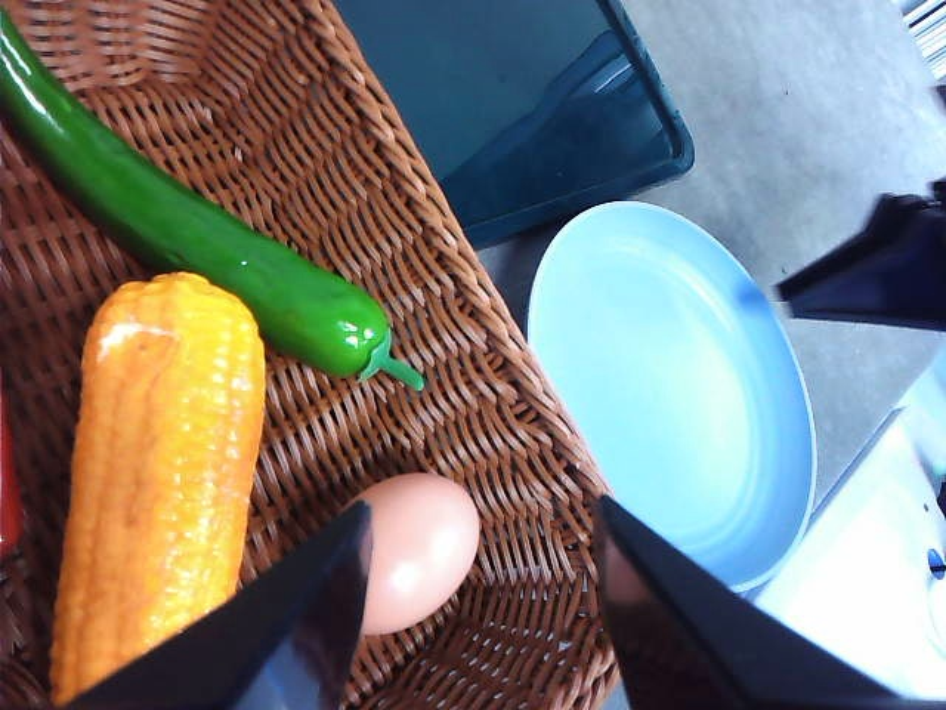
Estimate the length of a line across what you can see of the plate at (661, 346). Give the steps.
Real span ≈ 21.0 cm
Edges: (587, 210), (782, 560)
Span in pixels = √((782 − 587)² + (560 − 210)²) = 401 px
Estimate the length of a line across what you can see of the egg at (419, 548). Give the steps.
Real span ≈ 4.5 cm
Edges: (416, 473), (423, 618)
Span in pixels = √((423 − 416)² + (618 − 473)²) = 145 px
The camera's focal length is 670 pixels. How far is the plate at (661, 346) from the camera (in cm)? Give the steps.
Depth = focal length × real span / span in pixels = 670 × 21.0 / 401 = 35.1 cm
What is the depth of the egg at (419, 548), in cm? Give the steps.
Depth = focal length × real span / span in pixels = 670 × 4.5 / 145 = 20.8 cm
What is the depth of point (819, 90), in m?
0.608
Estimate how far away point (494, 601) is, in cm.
25.1
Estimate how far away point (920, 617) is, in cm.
42.6
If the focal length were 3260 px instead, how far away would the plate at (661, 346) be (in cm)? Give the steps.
Depth = focal length × real span / span in pixels = 3260 × 21.0 / 401 = 170.7 cm
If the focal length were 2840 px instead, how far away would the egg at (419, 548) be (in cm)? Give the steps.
Depth = focal length × real span / span in pixels = 2840 × 4.5 / 145 = 88.1 cm
